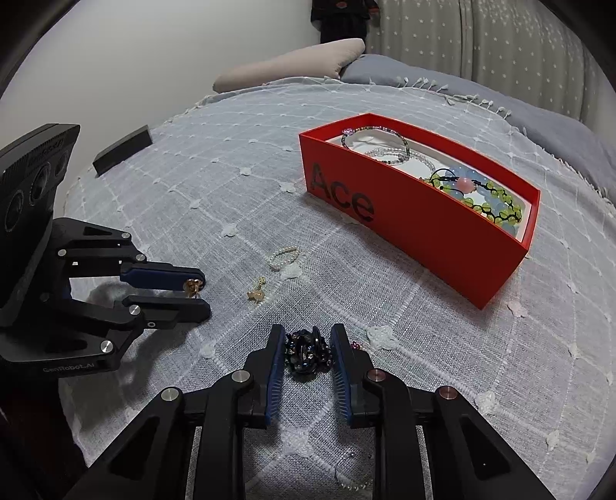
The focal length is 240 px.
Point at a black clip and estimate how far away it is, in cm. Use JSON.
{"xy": [308, 352], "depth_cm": 10.8}
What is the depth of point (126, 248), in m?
0.130
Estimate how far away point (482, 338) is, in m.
0.107
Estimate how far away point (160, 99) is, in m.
0.912
